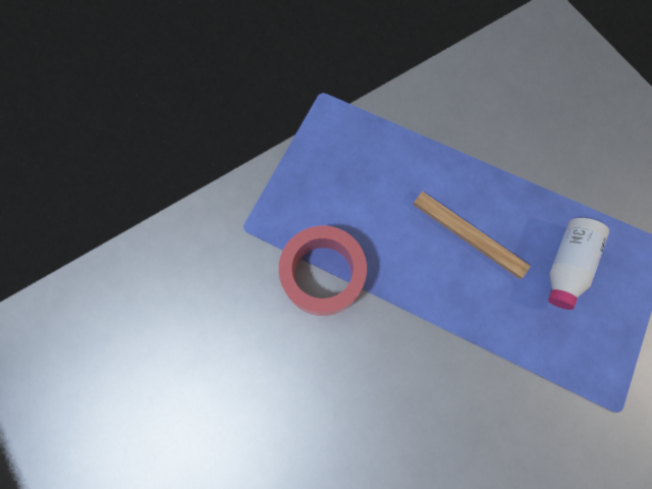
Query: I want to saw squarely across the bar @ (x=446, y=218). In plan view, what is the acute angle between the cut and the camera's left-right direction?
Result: 51°
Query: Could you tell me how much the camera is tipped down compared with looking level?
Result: 75°
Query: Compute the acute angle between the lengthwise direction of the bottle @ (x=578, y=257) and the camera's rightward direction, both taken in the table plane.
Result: 63°
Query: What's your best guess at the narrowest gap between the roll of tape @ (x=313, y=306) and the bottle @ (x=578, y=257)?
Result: 234 mm
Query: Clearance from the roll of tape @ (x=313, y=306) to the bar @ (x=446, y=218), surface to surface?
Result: 107 mm
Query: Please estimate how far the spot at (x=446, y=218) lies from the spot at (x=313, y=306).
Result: 222 mm
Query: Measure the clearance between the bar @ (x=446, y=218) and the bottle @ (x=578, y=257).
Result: 24 mm
